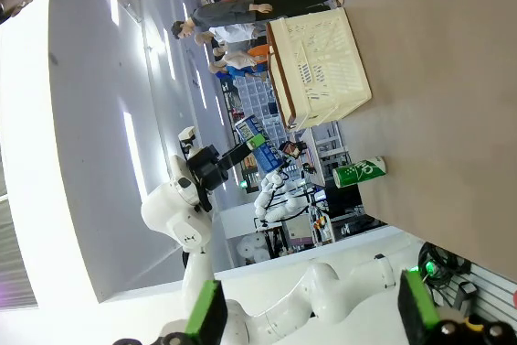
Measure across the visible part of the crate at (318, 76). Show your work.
Actual size ≈ 22.2 cm
Edge pixels: (271, 79), (359, 56)
Apparent size = sqrt((359 - 271)^2 + (79 - 56)^2) = 91 px
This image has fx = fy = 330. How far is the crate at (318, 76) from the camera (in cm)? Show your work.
Distance = focal length * actual size / apparent size = 330 * 22.2 / 91 = 80.5 cm
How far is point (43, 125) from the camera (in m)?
2.016
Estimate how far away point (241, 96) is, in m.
5.512
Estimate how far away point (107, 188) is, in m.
2.662
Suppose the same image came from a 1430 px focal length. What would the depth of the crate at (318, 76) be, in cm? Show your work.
Distance = focal length * actual size / apparent size = 1430 * 22.2 / 91 = 348.9 cm
